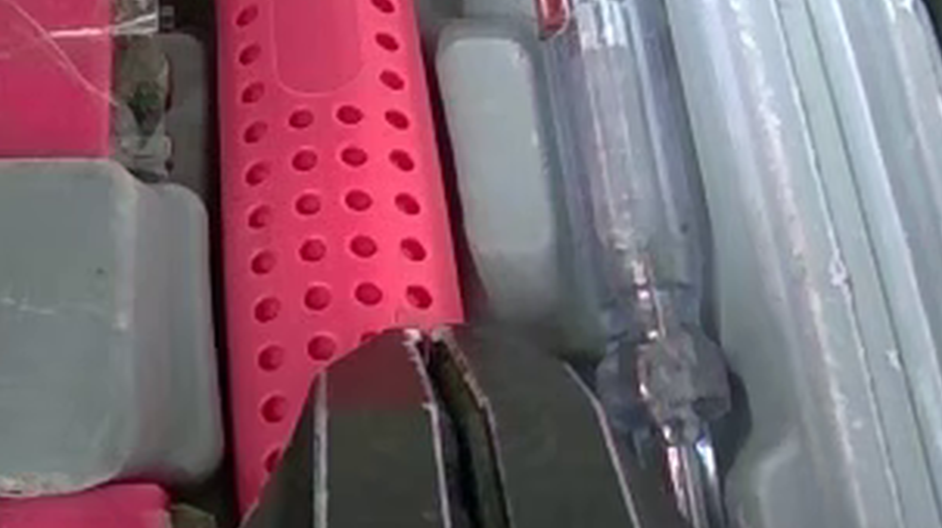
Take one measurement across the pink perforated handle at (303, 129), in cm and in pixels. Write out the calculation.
Physical size ~ 2.0 cm
Opposite edges: (222, 135), (433, 121)
Apparent size = sqrt((433 - 222)**2 + (135 - 121)**2) = 211 px
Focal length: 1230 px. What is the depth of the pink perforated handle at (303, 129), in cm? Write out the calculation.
Distance from the camera = focal length * physical size / apparent size = 1230 * 2.0 / 211 = 11.7 cm
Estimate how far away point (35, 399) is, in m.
0.10
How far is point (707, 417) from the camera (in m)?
0.11
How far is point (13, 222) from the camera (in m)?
0.11
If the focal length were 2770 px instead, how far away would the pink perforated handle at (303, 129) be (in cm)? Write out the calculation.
Distance from the camera = focal length * physical size / apparent size = 2770 * 2.0 / 211 = 26.3 cm
